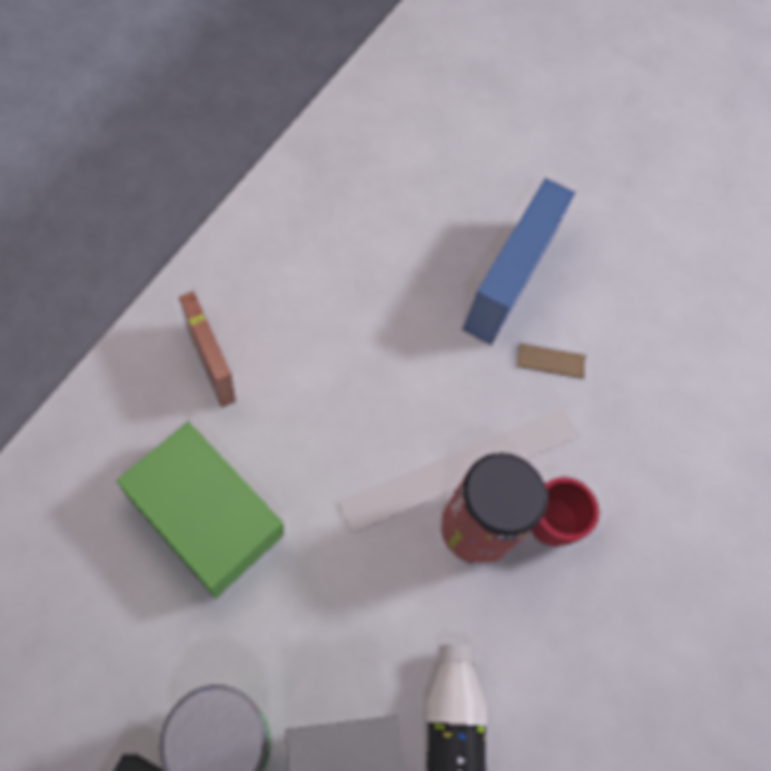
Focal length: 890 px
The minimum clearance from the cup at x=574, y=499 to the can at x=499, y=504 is 0.009 m.
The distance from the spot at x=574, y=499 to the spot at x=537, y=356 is 0.146 m.
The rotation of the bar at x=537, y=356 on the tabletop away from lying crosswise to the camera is 9°.
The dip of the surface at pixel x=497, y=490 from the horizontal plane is 0°.
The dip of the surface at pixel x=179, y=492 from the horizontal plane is 0°.
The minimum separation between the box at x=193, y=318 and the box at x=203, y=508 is 0.037 m.
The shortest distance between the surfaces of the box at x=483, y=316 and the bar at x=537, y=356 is 0.021 m.
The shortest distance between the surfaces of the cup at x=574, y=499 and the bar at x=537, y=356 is 0.118 m.
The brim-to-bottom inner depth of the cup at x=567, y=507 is 0.044 m.
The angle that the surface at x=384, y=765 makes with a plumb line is 90°.
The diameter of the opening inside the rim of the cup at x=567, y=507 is 0.046 m.
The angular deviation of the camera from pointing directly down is 22°.
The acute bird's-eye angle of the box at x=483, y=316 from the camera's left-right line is 61°.
